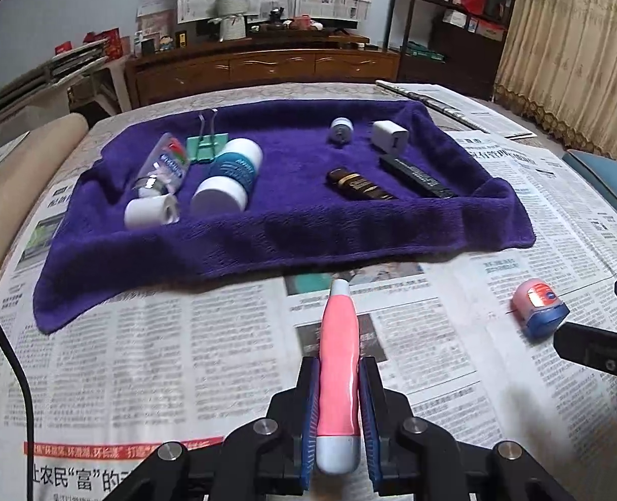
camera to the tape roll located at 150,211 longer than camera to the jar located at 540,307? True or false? True.
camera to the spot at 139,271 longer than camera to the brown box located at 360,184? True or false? False.
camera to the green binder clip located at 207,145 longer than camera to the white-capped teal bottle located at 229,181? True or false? True.
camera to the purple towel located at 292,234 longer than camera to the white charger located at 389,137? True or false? False.
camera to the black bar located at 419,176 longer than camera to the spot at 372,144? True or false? False.
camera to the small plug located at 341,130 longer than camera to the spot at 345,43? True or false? False.
